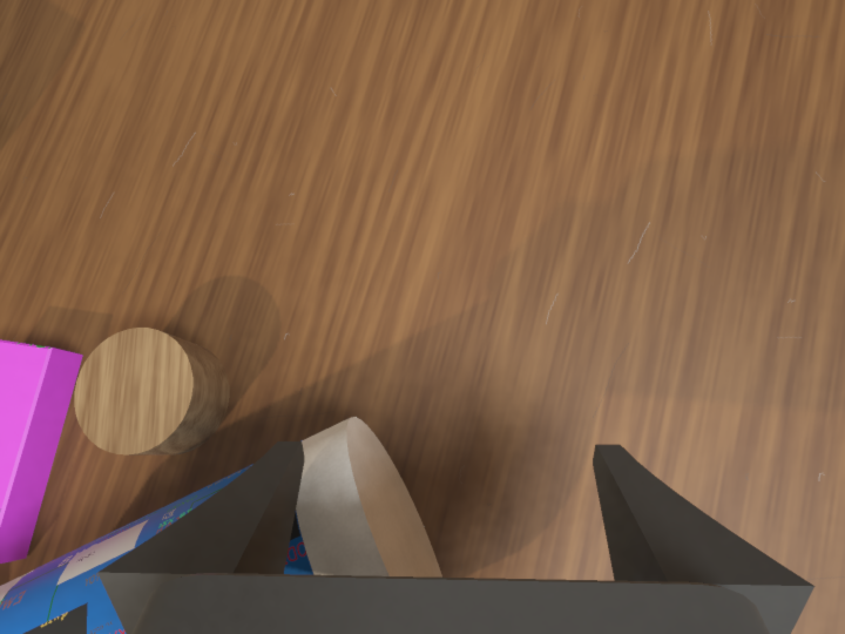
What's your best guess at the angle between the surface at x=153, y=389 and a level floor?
0 deg

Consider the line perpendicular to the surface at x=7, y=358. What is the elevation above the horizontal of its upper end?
90 deg

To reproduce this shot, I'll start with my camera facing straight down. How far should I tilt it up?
15 deg

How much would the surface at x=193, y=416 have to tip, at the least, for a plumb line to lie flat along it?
0 deg

